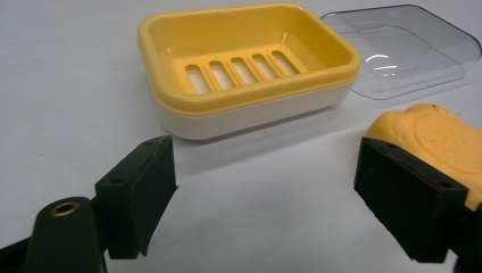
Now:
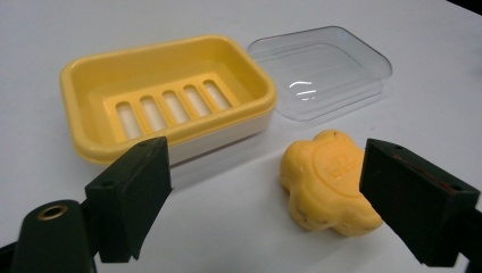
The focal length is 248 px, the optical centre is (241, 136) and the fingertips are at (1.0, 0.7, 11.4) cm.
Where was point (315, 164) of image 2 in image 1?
[417, 134]
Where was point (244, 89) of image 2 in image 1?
[317, 59]
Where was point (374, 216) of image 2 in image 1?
out of view
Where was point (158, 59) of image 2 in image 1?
[230, 24]
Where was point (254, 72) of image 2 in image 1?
[331, 39]
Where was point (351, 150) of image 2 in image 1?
[457, 125]
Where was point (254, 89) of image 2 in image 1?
[330, 58]
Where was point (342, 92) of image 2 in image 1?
[420, 74]
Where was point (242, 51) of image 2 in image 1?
[318, 19]
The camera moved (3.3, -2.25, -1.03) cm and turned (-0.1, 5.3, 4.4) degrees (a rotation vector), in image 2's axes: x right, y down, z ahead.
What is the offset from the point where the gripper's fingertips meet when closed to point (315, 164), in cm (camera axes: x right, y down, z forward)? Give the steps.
Match in image 1: (417, 134)
Lens distortion: small
With the camera's turn undone = (417, 134) rotated by (0.1, -5.3, -4.4) degrees = (384, 122)
Disparity in x = 384 − 315 = 69 px
Pixels from centre = 384 − 241 = 143 px
Depth = (focal length × move right − pixels from centre × move ahead) / disparity = (248 × 3.3 − 143 × (-1.03)) / 69 = (818.4 − (-147.29)) / 69 = 965.69 / 69 = 14.0 cm
Right of the camera = (x − centre x) × depth / focal length = (315 − 241) × 14.0 / 248 = 4.2 cm
Down from the camera = (y − centre y) × depth / focal length = (164 − 136) × 14.0 / 248 = 1.6 cm
From the fingertips = (right, down, depth) − fingertips = (4.2, 1.6, 14.0) − (1.0, 0.7, 11.4) = (3.2, 0.9, 2.6) cm
Between the fingers? no
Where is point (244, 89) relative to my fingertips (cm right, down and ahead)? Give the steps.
Match in image 1: (317, 59)
Lens distortion: small
With the camera's turn undone = (317, 59) rotated by (0.1, -5.3, -4.4) degrees = (287, 56)
Disparity in x = 287 − 244 = 43 px
Pixels from centre = 287 − 241 = 46 px
Depth = (focal length × move right − pixels from centre × move ahead) / disparity = (248 × 3.3 − 46 × (-1.03)) / 43 = (818.4 − (-47.38)) / 43 = 865.78 / 43 = 20.1 cm
Right of the camera = (x − centre x) × depth / focal length = (244 − 241) × 20.1 / 248 = 0.2 cm
Down from the camera = (y − centre y) × depth / focal length = (89 − 136) × 20.1 / 248 = -3.8 cm
From the fingertips = (right, down, depth) − fingertips = (0.2, -3.8, 20.1) − (1.0, 0.7, 11.4) = (-0.8, -4.5, 8.7) cm
Between the fingers? no
